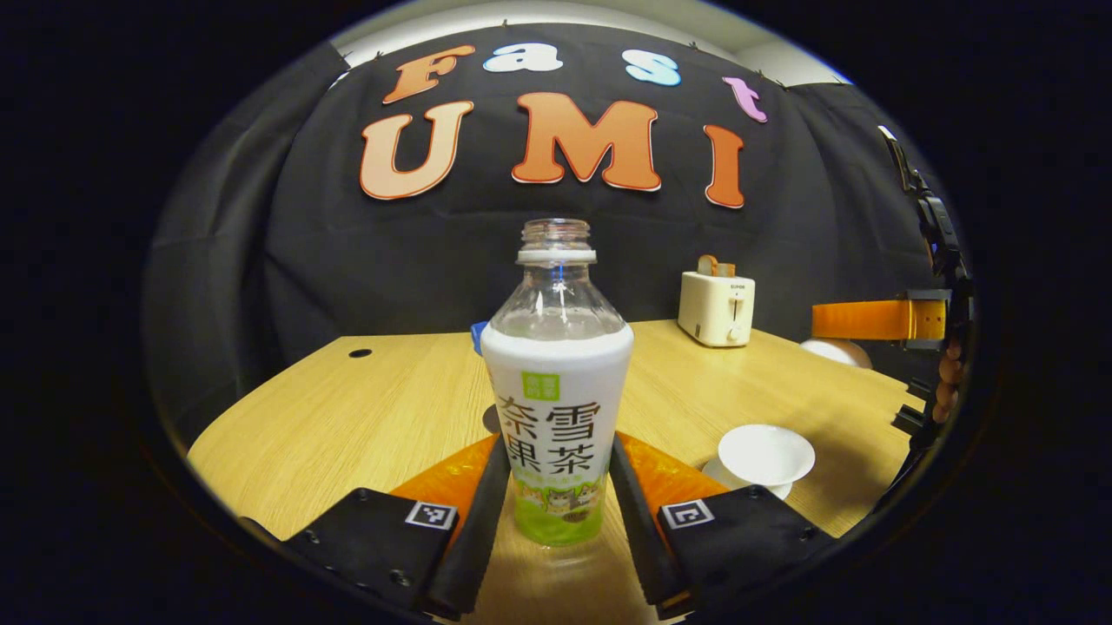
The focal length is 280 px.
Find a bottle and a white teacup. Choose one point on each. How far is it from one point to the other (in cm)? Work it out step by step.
Bottle: at (558, 335), depth ≈ 8.7 cm
White teacup: at (747, 465), depth ≈ 11.4 cm
Difference in the image plane ≈ 15.0 cm
Depth difference = 11.4 - 8.7 = 2.7 cm
Total distance = √(difference in the image plane² + depth difference²) = √(15.0² + 2.7²) = 15.2 cm
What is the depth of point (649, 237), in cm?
63.6
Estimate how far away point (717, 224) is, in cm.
63.9
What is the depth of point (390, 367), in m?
0.415
